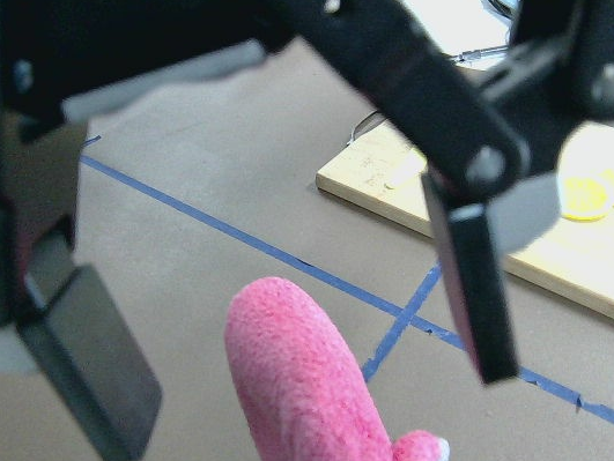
Input: If I'm looking through this camera, how far away is point (572, 35)?
Output: about 7.6 cm
Input: Which would the camera see as farther away: point (525, 136) or point (322, 394)?
Output: point (322, 394)
Input: Using depth, how far is point (350, 186) from point (525, 136)?
Output: about 40.8 cm
